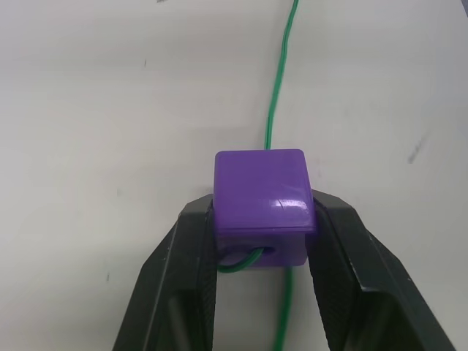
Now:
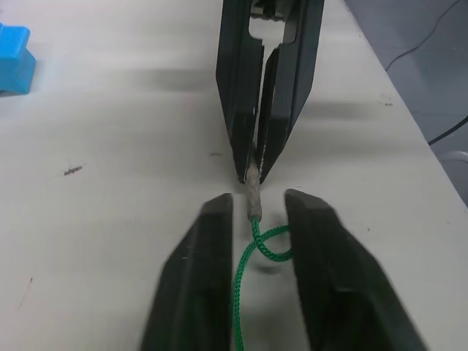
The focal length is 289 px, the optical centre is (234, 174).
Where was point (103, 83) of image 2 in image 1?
out of view
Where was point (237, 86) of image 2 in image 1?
out of view
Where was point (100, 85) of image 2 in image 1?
out of view
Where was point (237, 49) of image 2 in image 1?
out of view
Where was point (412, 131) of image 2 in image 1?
out of view
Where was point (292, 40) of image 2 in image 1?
out of view
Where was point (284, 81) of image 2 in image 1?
out of view
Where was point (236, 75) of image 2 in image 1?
out of view
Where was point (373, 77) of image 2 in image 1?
out of view
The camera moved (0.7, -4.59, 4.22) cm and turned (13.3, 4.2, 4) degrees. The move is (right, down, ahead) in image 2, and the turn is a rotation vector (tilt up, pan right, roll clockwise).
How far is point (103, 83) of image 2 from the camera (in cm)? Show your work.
In image 1: out of view, so can't triangulate
Estimated depth ≈ 15.8 cm
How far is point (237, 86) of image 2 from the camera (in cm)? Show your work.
In image 1: out of view, so can't triangulate
Estimated depth ≈ 9.8 cm
